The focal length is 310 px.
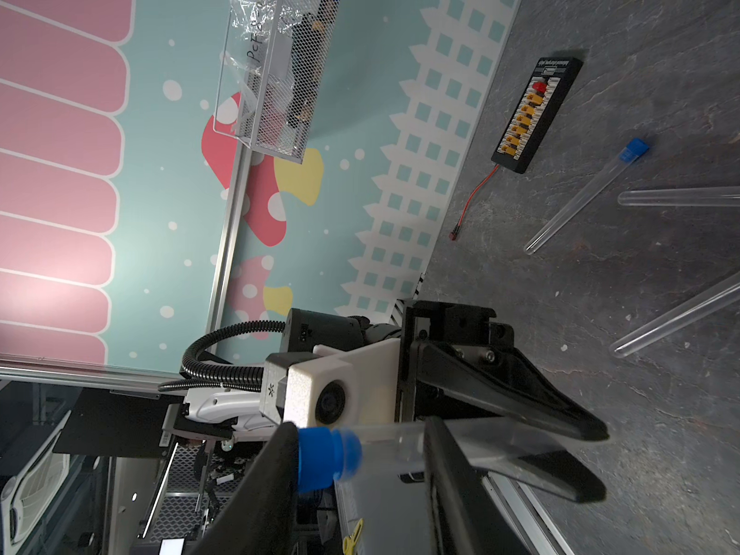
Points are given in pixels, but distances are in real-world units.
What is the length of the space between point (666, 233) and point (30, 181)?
35.80 inches

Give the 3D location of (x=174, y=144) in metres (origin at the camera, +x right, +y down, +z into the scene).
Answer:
(-0.365, -0.230, 0.556)

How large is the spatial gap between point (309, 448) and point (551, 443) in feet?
0.341

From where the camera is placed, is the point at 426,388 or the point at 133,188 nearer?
the point at 426,388

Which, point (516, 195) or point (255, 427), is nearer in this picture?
point (255, 427)

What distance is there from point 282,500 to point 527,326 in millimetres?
409

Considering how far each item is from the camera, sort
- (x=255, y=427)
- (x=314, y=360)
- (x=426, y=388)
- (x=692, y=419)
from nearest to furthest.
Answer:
(x=314, y=360) < (x=426, y=388) < (x=692, y=419) < (x=255, y=427)

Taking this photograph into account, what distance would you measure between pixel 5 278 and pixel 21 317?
7.6 centimetres

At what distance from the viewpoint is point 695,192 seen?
0.895 feet

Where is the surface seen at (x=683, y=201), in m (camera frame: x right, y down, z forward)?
(0.273, -0.062, 0.280)

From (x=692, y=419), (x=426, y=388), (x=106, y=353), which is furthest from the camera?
(x=106, y=353)

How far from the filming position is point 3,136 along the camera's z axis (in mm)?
489

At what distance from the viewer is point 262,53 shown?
0.463m

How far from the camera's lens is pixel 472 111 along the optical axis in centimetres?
67.3

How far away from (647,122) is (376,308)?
573 millimetres

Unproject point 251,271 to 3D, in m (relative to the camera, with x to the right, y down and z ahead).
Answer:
(-0.261, -0.014, 0.672)

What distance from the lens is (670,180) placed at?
0.300m

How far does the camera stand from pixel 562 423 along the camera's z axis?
128mm

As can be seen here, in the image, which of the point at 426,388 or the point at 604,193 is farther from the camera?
the point at 604,193

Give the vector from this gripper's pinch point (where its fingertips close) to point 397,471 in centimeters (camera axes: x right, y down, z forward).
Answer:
(1.2, 1.0, 0.6)

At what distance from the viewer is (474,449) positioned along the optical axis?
12.5 centimetres

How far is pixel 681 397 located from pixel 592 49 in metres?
0.389

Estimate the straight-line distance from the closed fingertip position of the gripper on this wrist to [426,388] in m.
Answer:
0.093

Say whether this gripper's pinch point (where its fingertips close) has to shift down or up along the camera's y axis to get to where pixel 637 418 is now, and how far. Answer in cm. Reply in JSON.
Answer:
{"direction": "down", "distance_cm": 7.0}

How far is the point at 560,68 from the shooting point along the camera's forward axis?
1.375 feet

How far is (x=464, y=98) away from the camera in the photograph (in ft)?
2.167

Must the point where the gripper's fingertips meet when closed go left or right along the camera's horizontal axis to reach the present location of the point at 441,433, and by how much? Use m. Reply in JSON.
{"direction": "right", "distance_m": 0.023}
